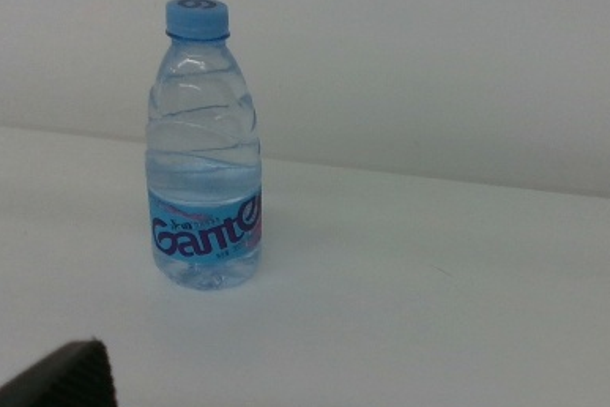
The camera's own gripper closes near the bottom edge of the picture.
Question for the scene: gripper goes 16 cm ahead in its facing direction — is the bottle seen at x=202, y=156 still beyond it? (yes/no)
Yes.

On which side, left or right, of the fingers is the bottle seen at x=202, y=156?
Left.

